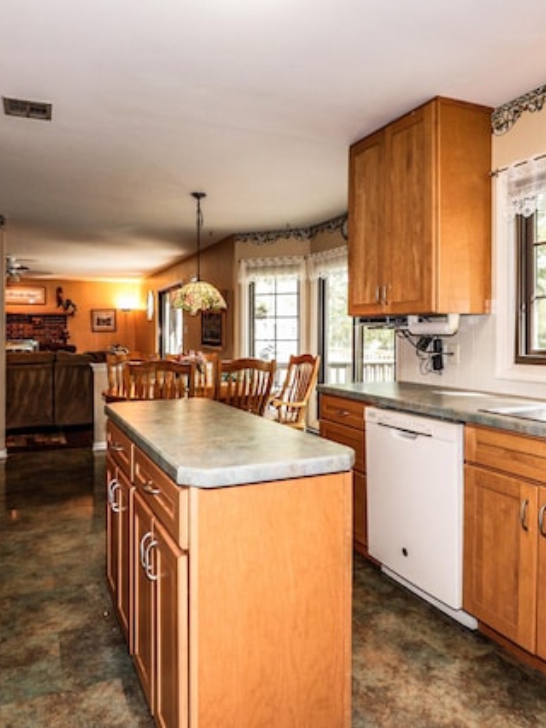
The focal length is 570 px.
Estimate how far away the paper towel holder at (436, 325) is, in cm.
301.8
